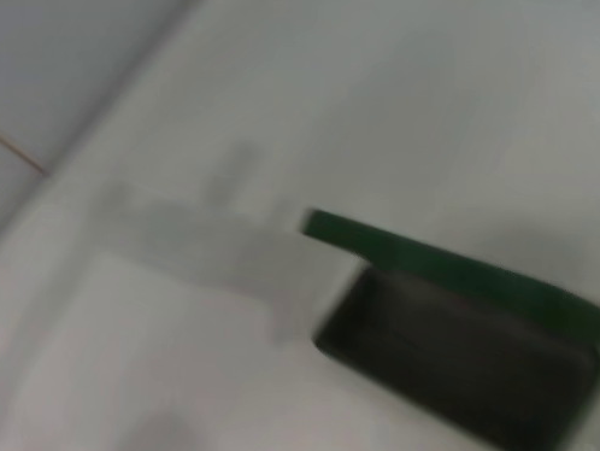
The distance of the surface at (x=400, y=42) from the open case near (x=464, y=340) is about 12.0 in.
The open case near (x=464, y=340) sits 15.7 in from the camera.
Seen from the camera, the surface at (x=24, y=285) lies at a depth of 29.6 in.
